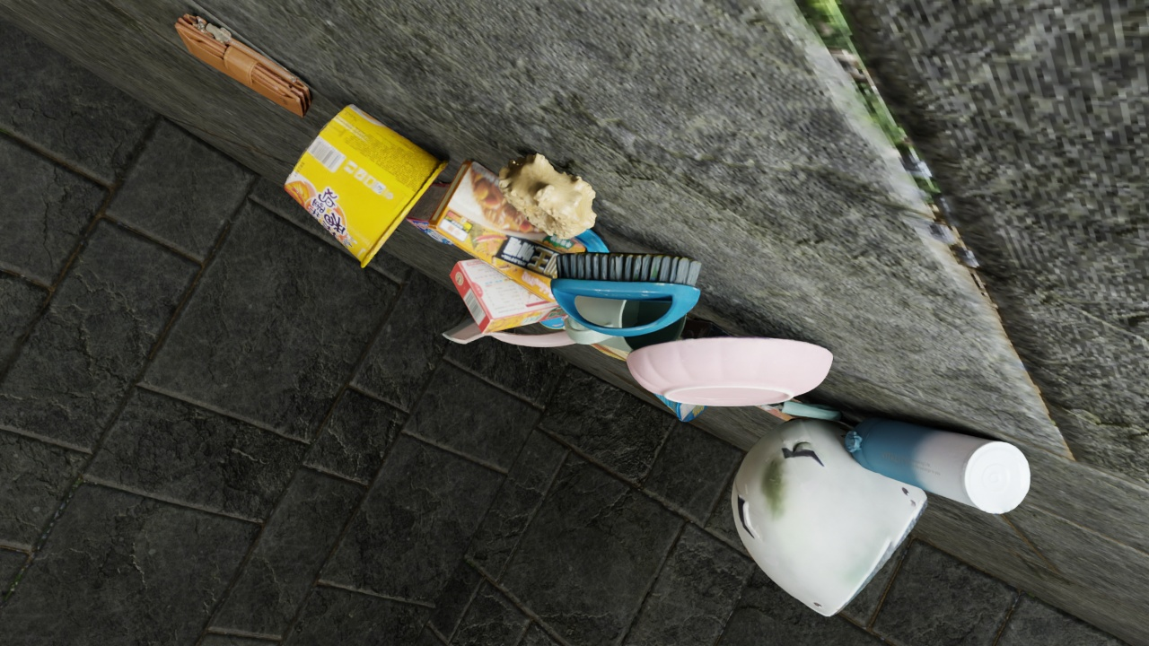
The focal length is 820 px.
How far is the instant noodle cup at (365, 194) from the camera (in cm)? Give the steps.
Edge pixels: (396, 131), (321, 226)
Actual size across the view ≈ 12.0 cm
Size in pixels = √((396 − 321)² + (226 − 131)²) = 121 px
Depth = focal length × actual size ÷ size in pixels = 820 × 12.0 ÷ 121 = 81.3 cm
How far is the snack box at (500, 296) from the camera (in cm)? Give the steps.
Edge pixels: (456, 263), (563, 324)
Actual size across the view ≈ 13.2 cm
Size in pixels = √((563 − 456)² + (324 − 263)²) = 123 px
Depth = focal length × actual size ÷ size in pixels = 820 × 13.2 ÷ 123 = 88.0 cm
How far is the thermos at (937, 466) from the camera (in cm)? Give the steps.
Edge pixels: (844, 439), (1030, 486)
Actual size across the view ≈ 19.2 cm
Size in pixels = √((1030 − 844)² + (486 − 439)²) = 192 px
Depth = focal length × actual size ÷ size in pixels = 820 × 19.2 ÷ 192 = 82.0 cm
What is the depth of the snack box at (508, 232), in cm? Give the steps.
Edge pixels: (459, 167), (585, 251)
Actual size across the view ≈ 14.9 cm
Size in pixels = √((585 − 459)² + (251 − 167)²) = 151 px
Depth = focal length × actual size ÷ size in pixels = 820 × 14.9 ÷ 151 = 80.9 cm
